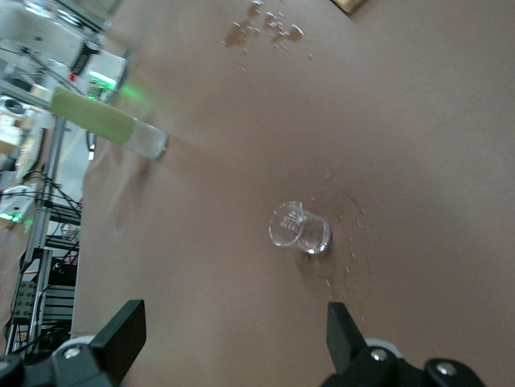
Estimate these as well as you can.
**Measured side to side, is the cup at pixel (295, 227) larger than 7cm?
a) Yes
b) No**
b

**Looking at this photo, what's the depth of the cup at pixel (295, 227)?
a) 40cm
b) 76cm**
a

